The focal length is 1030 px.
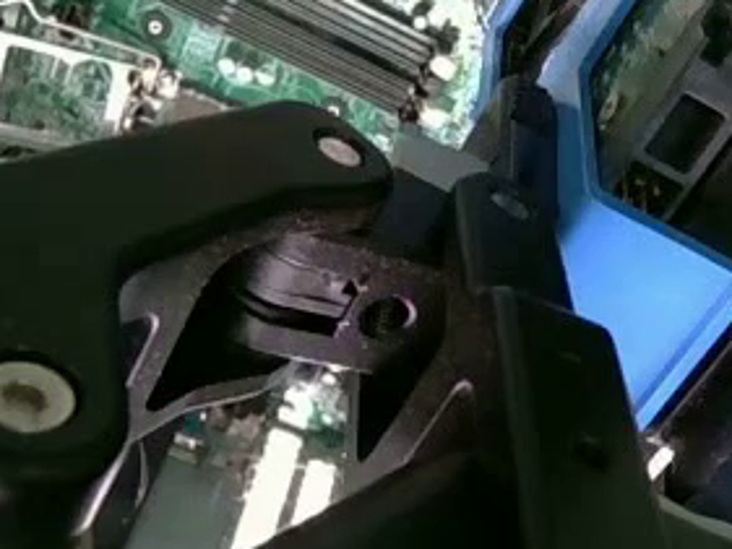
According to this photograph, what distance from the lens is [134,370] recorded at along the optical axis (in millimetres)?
96

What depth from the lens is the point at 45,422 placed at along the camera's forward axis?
7.1cm

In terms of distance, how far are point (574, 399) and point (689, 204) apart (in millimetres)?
57

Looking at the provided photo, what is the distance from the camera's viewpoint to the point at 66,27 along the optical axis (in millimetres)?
411

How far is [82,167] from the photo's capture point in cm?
9.3

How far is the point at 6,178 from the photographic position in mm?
89

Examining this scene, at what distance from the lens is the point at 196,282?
0.097 m

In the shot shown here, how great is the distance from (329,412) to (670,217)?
1.262 ft

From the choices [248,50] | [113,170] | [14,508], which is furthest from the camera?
[248,50]

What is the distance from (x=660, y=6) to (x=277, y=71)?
293 millimetres

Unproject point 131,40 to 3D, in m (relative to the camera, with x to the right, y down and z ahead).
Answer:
(-0.091, -0.093, 0.424)

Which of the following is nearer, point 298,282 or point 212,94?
point 298,282

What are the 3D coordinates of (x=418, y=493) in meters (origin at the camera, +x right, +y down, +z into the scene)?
(0.004, 0.017, 0.082)

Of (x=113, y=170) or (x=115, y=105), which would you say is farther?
(x=115, y=105)

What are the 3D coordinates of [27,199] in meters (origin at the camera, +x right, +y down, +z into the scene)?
(-0.027, -0.006, 0.088)

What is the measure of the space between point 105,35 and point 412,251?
342mm

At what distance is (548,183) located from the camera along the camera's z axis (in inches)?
5.39

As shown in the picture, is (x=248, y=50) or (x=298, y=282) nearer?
(x=298, y=282)

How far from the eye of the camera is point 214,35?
41.7cm

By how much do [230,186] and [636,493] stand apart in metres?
0.046

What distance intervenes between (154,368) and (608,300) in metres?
0.058

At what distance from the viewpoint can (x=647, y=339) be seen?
0.423 ft

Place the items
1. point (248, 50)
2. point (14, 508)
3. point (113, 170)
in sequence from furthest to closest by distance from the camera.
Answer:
1. point (248, 50)
2. point (113, 170)
3. point (14, 508)
